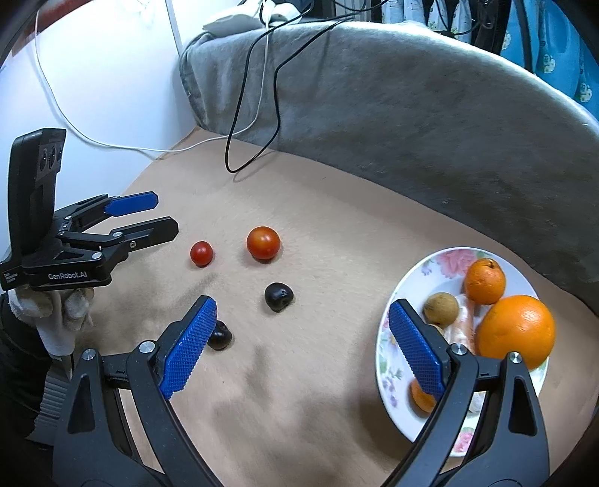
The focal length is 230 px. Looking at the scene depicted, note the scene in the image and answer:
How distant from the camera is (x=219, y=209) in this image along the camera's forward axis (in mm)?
273

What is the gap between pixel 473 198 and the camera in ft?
0.632

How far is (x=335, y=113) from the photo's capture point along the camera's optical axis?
233mm

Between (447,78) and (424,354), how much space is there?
20.2 centimetres

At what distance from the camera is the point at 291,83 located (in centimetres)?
23.4

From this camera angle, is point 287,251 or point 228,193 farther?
point 228,193

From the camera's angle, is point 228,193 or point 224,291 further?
point 228,193

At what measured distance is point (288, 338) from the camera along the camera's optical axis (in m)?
0.175

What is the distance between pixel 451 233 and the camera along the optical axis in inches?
8.54

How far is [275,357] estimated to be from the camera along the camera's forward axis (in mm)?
166

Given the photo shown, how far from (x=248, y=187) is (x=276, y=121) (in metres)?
0.105

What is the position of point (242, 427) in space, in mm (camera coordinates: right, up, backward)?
(-45, -147, -128)

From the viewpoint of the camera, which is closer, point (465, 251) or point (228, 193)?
point (465, 251)

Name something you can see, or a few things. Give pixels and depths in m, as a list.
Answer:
- brown fruit (442, 308): 0.144 m
- flowered plate (389, 345): 0.140 m

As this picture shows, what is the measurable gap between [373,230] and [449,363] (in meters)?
0.178

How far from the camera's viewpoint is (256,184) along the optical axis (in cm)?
29.2

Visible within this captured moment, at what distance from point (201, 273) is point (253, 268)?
57 millimetres

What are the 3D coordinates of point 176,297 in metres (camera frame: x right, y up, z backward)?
(-0.127, -0.062, -0.205)
